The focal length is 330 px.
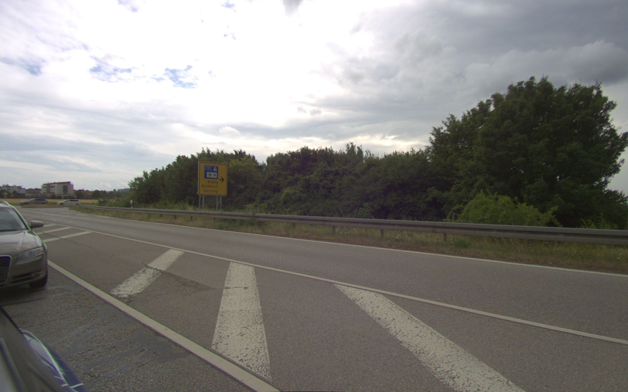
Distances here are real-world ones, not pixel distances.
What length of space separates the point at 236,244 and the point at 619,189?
20.8 metres

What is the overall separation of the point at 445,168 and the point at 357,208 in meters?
6.74

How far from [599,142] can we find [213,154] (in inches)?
1270

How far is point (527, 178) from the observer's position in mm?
16073

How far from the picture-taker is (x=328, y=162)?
3002 cm

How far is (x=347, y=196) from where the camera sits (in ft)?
72.7

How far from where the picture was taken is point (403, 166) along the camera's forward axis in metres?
22.2

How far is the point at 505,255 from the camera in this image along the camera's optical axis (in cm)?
752

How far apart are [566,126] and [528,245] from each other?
1098cm

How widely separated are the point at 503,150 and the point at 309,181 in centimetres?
1391

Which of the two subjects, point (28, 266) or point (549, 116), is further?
point (549, 116)

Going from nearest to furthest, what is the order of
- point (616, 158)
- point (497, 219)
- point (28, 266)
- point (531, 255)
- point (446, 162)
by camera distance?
point (28, 266) → point (531, 255) → point (497, 219) → point (616, 158) → point (446, 162)

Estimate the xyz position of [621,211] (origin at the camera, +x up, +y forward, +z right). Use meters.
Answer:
(-0.86, 17.06, 16.36)

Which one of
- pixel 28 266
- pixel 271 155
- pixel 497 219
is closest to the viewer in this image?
pixel 28 266

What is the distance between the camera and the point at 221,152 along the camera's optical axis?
37525mm

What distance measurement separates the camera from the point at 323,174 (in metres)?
27.0

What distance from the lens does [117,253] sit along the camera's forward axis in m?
8.85

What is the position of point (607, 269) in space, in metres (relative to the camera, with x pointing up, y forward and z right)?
(-1.39, 6.28, 5.74)

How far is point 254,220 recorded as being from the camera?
1436cm

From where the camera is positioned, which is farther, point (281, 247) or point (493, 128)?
point (493, 128)

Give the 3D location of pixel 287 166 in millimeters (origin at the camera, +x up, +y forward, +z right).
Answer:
(2616, 30432, -2048)

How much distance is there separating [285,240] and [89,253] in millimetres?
5751

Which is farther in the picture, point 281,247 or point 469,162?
point 469,162
